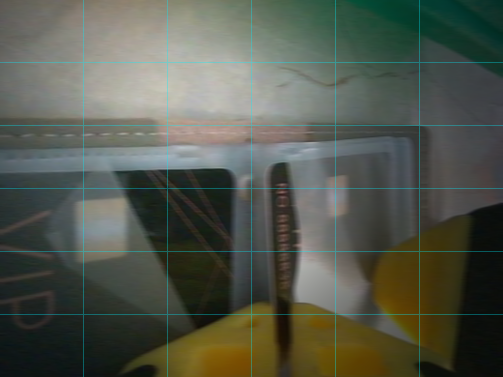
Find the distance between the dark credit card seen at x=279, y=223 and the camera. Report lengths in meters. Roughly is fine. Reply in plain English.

It's roughly 0.09 meters from the lens.

